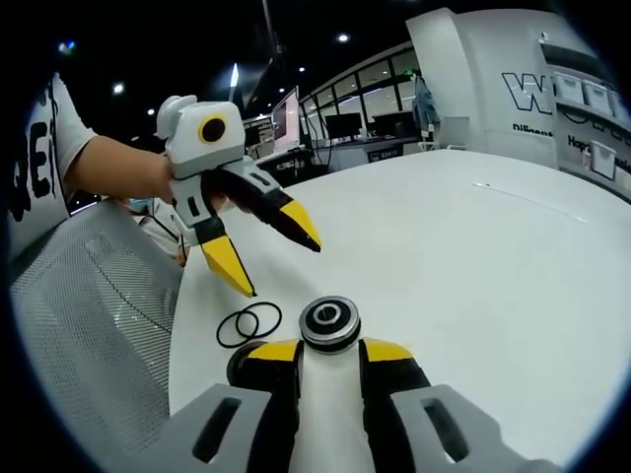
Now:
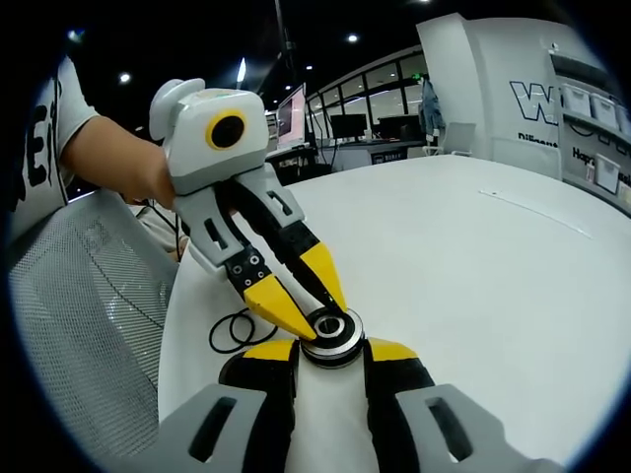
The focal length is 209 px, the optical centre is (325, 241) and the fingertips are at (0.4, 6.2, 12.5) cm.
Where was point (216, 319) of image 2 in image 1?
[223, 317]
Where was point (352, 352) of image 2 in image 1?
[349, 338]
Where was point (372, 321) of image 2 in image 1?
[368, 321]
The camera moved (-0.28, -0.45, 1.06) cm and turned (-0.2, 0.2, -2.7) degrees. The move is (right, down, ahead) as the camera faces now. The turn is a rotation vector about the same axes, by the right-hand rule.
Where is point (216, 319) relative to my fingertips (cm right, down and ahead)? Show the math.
Match in image 1: (223, 317)
Lens distortion: too large to triangulate
Depth by eye ≈ 17.0 cm
Right of the camera ≈ -10.3 cm
Down from the camera ≈ 7.4 cm
From the fingertips = (right, down, depth) − fingertips = (-10.3, 7.4, 17.0) − (0.4, 6.2, 12.5) = (-10.7, 1.2, 4.5) cm
Between the fingers? no
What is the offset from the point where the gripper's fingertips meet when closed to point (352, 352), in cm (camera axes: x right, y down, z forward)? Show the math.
Match in image 1: (349, 338)
Lens distortion: too large to triangulate
Depth by eye ≈ 11.6 cm
Right of the camera ≈ 1.7 cm
Down from the camera ≈ 6.9 cm
From the fingertips = (right, down, depth) − fingertips = (1.7, 6.9, 11.6) − (0.4, 6.2, 12.5) = (1.3, 0.7, -0.9) cm
Between the fingers? yes
